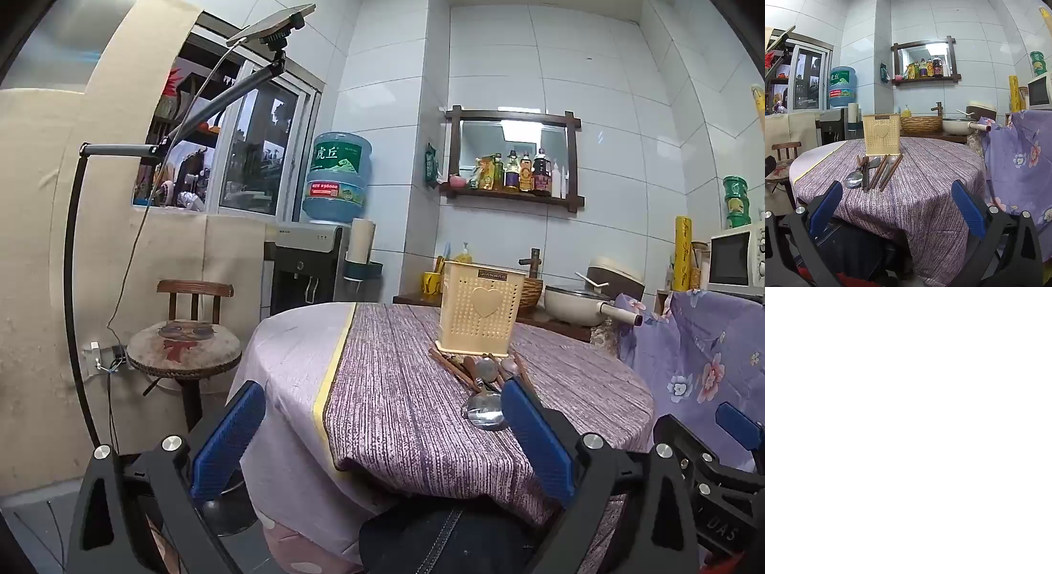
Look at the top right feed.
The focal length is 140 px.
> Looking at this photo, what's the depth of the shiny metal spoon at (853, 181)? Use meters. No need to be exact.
0.27
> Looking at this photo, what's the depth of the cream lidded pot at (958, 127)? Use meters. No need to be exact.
0.92
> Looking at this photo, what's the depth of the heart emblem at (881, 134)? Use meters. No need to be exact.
0.49
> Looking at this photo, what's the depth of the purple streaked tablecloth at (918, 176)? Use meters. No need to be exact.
0.32
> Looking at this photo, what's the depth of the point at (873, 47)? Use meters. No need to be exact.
1.08
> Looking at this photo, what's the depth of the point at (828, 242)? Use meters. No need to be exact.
0.17
